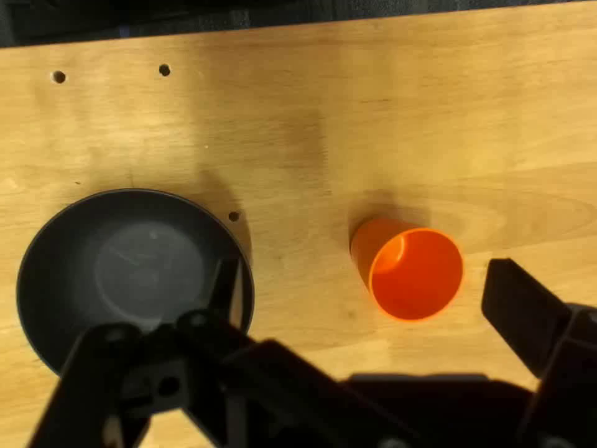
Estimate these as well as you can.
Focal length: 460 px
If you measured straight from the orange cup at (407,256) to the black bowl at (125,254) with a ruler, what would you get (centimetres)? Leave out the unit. 25.2
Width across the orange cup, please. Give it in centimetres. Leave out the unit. 9.1
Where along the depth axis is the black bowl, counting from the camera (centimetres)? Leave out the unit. 39.6
